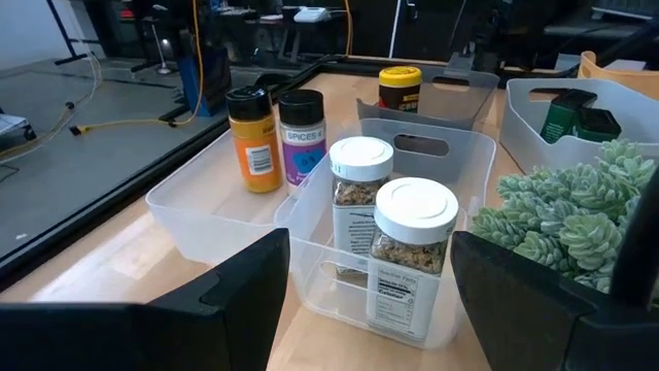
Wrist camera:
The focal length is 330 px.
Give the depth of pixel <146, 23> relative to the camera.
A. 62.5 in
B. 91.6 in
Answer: B.
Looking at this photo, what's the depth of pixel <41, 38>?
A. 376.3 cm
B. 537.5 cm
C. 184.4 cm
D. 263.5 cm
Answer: A.
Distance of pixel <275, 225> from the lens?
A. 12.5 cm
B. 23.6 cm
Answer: B.
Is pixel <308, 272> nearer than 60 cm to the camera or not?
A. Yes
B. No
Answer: A.
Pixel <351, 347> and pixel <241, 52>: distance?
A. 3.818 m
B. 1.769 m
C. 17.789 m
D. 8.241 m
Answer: A.
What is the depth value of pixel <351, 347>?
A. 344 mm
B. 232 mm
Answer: B.
